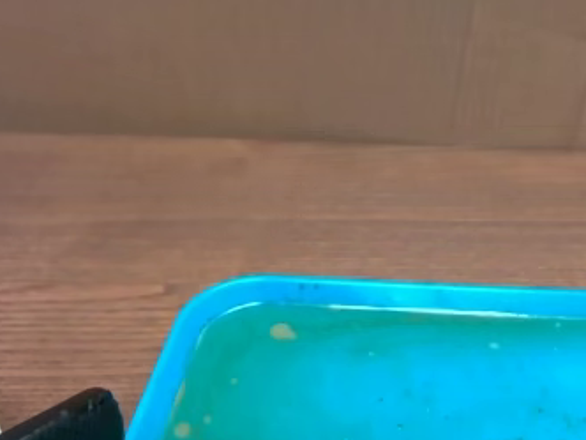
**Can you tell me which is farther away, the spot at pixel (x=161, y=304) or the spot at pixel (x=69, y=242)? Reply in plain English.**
The spot at pixel (x=69, y=242) is farther.

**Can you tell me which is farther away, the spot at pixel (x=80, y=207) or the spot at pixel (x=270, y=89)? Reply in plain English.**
The spot at pixel (x=270, y=89) is farther.

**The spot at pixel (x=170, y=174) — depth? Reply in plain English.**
Roughly 0.552 meters.

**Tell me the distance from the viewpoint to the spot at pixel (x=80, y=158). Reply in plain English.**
About 0.581 meters.

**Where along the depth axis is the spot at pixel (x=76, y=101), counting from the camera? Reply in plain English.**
About 0.618 meters from the camera.

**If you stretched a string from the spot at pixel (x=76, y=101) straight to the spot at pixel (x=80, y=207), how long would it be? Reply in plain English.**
Around 0.169 meters, point to point.

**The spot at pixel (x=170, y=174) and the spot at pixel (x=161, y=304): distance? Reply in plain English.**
roughly 0.191 meters

